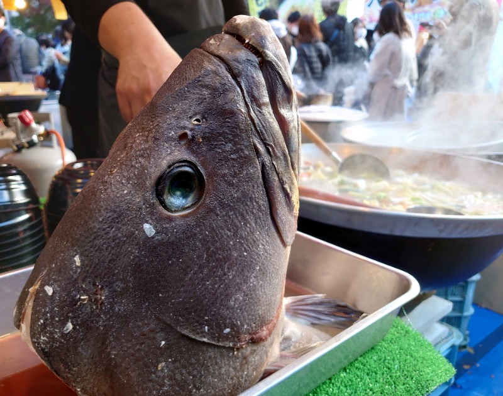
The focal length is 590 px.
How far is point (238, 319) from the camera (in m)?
0.79
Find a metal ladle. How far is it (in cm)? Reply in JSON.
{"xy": [350, 161], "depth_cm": 157.9}
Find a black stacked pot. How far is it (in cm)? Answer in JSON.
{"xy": [67, 189], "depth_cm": 108.3}
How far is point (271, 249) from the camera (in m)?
0.80
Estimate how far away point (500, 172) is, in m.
1.43
